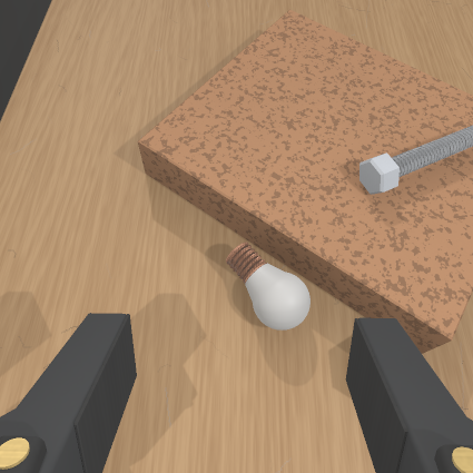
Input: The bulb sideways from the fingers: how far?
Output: The lateral move that lines the hand up with the bulb is 11mm to the right.
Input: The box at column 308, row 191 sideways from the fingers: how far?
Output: The lateral move that lines the hand up with the box is 30mm to the right.
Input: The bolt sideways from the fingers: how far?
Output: The lateral move that lines the hand up with the bolt is 63mm to the right.
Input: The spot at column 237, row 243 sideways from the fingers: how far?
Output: The lateral move that lines the hand up with the spot at column 237, row 243 is 3mm to the left.
